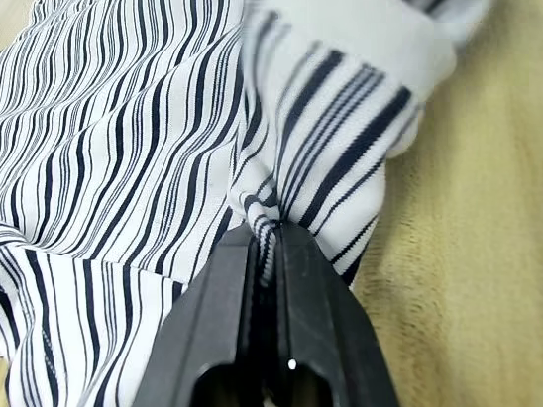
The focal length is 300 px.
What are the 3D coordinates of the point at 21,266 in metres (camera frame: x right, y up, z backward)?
(-0.098, -0.025, -0.119)

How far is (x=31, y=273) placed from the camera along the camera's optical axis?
117 mm

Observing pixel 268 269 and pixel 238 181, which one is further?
pixel 238 181

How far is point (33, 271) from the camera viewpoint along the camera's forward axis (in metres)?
0.12

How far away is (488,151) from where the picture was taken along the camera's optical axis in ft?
0.31

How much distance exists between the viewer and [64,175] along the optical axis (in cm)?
14.0

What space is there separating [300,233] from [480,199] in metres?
0.06

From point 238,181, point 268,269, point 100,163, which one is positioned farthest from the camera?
point 100,163

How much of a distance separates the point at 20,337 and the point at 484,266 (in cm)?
16.0

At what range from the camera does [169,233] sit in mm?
113

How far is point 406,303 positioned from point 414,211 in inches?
1.10

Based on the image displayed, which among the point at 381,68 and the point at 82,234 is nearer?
the point at 381,68

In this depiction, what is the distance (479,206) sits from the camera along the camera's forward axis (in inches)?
3.50

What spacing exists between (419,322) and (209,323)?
6.1cm

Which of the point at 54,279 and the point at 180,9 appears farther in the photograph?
the point at 180,9

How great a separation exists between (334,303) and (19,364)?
4.61 inches

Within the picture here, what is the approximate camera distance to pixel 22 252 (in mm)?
122

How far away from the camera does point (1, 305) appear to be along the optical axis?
0.380 feet

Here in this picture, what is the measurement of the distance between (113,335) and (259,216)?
0.208 ft

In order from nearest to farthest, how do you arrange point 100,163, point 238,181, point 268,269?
point 268,269
point 238,181
point 100,163

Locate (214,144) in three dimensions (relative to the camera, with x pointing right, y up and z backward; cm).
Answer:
(-2.3, 2.4, -12.1)

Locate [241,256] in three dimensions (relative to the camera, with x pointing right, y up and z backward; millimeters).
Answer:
(-7, -13, -71)

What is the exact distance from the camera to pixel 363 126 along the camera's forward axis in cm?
8.2
